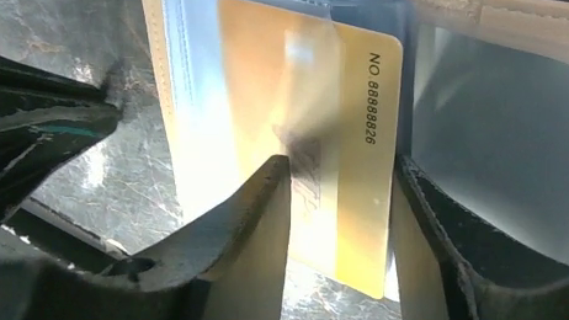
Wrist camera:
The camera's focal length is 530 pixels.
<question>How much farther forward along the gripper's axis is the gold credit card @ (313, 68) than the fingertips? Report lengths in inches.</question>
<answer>0.6 in</answer>
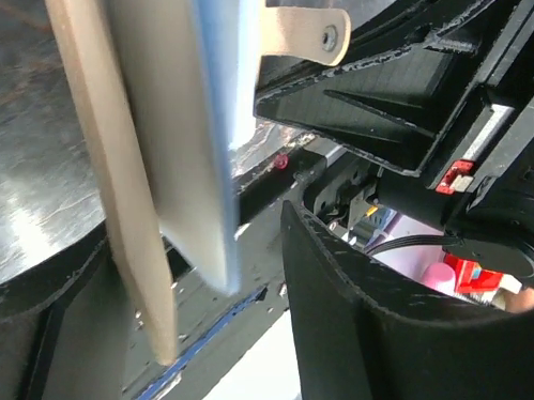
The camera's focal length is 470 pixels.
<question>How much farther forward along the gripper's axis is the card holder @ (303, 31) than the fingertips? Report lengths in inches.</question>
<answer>3.2 in</answer>
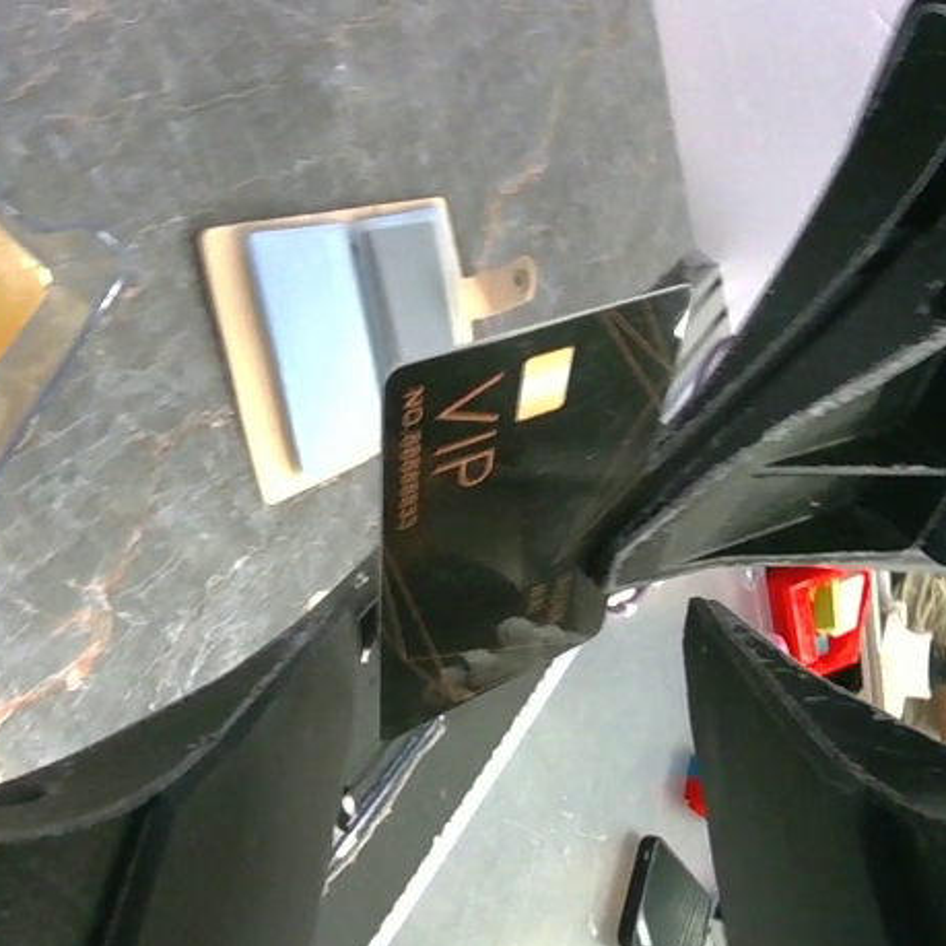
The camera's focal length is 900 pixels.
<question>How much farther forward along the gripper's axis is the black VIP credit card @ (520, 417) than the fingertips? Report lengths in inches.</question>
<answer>0.5 in</answer>
